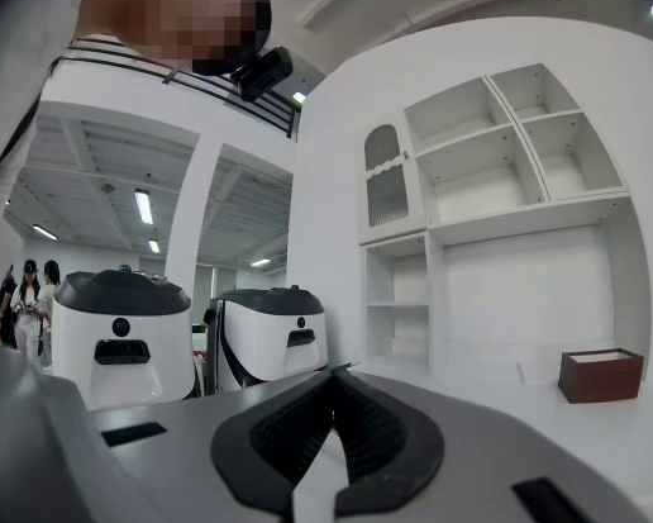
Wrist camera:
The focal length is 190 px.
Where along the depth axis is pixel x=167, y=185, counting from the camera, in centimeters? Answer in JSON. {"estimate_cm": 217.1}
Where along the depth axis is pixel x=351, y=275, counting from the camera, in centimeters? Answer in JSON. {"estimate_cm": 112.3}
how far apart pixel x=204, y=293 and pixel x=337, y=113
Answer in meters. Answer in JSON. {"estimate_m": 6.166}
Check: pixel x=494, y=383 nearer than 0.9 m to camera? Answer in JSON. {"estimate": true}
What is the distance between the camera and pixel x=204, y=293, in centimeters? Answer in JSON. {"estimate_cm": 557.2}
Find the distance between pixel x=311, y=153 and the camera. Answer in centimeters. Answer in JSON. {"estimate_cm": 171.4}
